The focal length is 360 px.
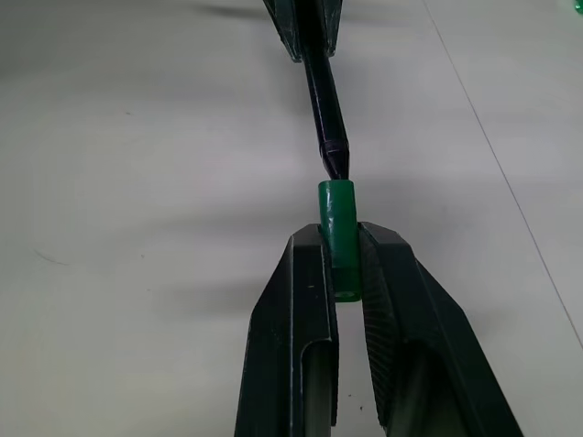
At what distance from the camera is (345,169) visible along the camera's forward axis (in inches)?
4.40

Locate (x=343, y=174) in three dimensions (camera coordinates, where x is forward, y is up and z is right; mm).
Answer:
(111, 13, 16)

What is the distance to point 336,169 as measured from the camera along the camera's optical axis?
0.111m

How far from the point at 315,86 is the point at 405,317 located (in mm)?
90

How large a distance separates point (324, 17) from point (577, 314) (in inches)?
9.62

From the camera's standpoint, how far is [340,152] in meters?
0.113

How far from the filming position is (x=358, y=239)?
9.6 cm

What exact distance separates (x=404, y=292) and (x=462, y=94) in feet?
0.972

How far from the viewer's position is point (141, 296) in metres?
0.165

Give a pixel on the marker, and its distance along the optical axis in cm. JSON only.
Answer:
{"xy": [323, 99], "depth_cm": 12.1}

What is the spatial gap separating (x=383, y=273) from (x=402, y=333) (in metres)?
0.013

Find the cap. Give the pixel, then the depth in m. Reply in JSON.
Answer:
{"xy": [335, 228], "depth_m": 0.096}

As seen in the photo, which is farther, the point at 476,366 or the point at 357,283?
the point at 357,283

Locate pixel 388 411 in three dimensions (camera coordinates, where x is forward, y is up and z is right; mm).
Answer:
(69, -37, 19)

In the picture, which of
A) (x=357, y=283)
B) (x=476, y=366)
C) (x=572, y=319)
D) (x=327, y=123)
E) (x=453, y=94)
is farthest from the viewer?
(x=453, y=94)

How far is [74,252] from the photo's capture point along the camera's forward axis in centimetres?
16.7

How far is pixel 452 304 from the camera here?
66 millimetres

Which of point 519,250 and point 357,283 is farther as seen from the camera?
point 519,250

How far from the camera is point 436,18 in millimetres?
349
